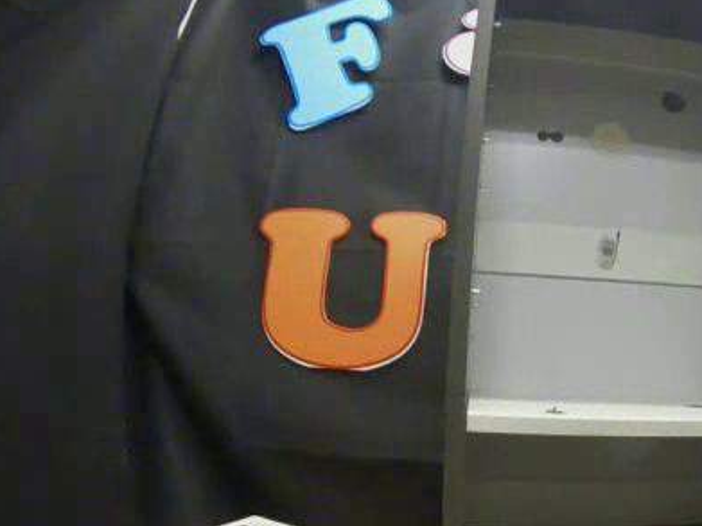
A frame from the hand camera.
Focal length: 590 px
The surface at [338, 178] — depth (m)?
around 0.970 meters

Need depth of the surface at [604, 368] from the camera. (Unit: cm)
around 64.1 centimeters

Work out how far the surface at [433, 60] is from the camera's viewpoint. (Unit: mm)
around 1015 millimeters

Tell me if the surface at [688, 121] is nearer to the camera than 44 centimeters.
no

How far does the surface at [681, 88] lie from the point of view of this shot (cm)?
around 67.3 centimeters

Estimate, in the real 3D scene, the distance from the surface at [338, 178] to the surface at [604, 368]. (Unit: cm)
around 56.1 centimeters

